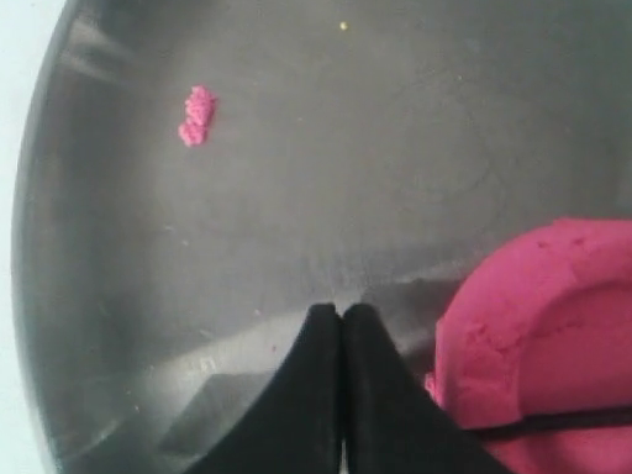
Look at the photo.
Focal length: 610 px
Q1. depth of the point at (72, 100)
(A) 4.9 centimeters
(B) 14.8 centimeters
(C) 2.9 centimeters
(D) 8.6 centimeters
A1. B

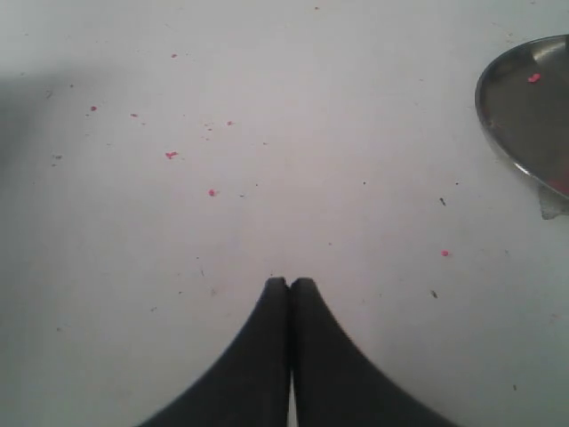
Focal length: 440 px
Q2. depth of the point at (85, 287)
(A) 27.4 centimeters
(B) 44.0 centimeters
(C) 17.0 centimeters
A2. A

